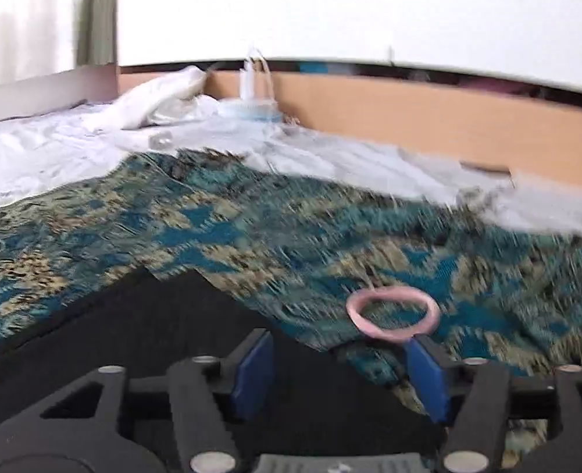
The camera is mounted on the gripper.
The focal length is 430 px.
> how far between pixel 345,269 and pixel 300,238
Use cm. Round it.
Approximately 7cm.
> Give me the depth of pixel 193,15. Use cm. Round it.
Approximately 103cm.
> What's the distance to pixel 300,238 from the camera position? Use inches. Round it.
Approximately 14in.
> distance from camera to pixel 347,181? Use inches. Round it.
Approximately 21in.
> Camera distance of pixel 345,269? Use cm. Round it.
Approximately 30cm.
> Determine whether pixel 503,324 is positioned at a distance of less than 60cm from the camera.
Yes.
